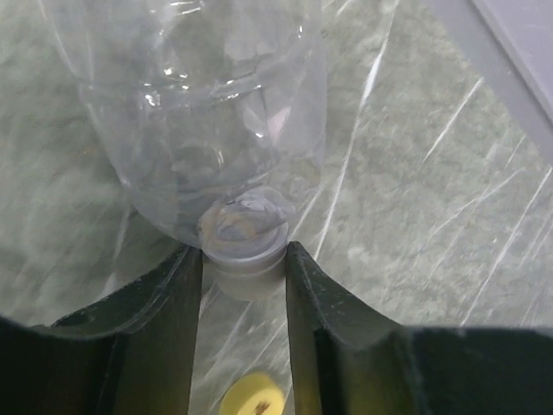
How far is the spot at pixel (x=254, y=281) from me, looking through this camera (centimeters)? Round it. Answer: 16 centimeters.
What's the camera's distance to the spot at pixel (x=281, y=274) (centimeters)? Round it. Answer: 16 centimeters.
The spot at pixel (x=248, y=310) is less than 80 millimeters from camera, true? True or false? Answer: False.
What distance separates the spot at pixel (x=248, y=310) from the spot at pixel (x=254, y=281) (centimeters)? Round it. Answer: 3 centimeters.
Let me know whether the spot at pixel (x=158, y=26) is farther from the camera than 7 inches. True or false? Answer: False.
